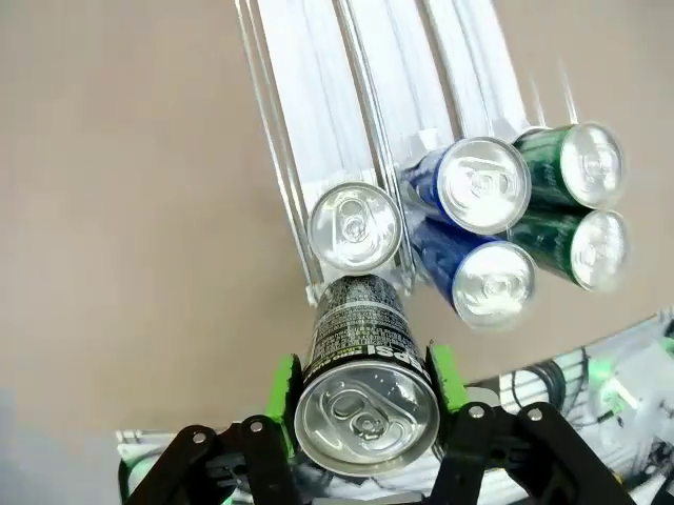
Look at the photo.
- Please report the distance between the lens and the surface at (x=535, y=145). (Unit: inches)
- Approx. 8.6 in
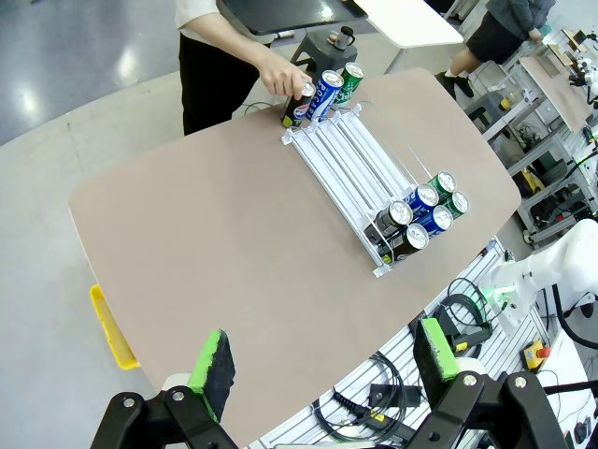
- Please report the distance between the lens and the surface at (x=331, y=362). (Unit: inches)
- Approx. 24.1 in
